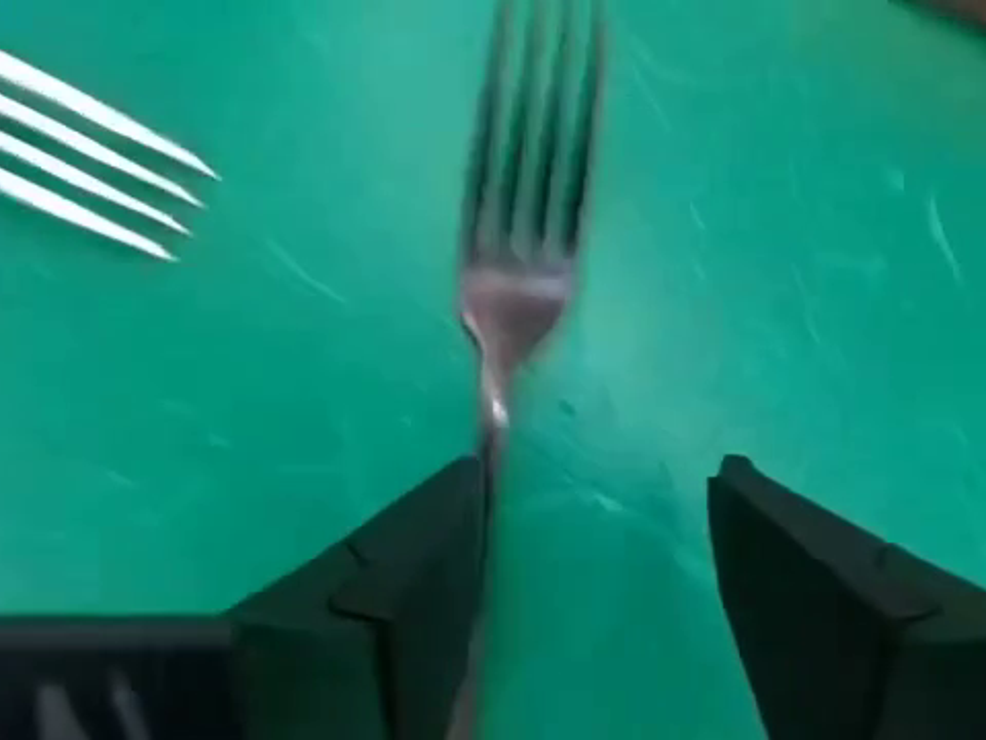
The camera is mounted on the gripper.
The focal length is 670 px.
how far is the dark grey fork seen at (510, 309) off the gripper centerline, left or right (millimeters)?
Left by 15 mm.
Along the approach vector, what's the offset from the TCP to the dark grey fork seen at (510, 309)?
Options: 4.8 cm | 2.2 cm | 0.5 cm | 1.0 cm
4.8 cm
